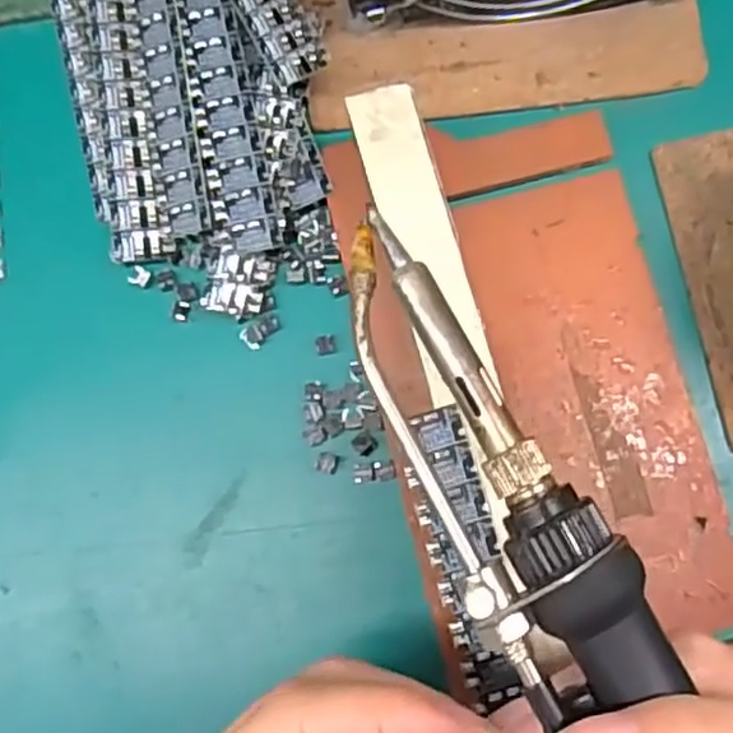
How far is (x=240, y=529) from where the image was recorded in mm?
273

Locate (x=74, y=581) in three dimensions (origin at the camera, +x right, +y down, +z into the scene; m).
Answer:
(-0.092, 0.069, 0.277)

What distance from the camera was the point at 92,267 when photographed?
0.290 meters

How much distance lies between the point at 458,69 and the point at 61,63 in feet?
0.468

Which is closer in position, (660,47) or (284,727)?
(284,727)

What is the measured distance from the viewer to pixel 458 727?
0.169 metres

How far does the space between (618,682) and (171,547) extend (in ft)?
0.543

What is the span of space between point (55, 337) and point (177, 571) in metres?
0.089

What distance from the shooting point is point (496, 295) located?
0.889 feet

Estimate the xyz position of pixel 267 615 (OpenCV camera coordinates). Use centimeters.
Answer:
(-3.0, 7.9, 26.8)

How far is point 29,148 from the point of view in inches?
11.81

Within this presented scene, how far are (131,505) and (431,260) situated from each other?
12.7cm

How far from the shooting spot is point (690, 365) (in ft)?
0.875

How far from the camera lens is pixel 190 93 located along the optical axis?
277mm

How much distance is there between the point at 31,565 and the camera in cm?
27.8

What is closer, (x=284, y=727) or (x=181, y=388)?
(x=284, y=727)

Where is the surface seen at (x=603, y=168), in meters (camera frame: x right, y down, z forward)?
(0.083, -0.069, 0.274)

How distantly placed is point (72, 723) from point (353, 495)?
0.112m

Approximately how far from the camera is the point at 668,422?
259 mm

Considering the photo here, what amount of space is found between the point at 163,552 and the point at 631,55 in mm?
236

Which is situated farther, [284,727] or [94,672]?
[94,672]
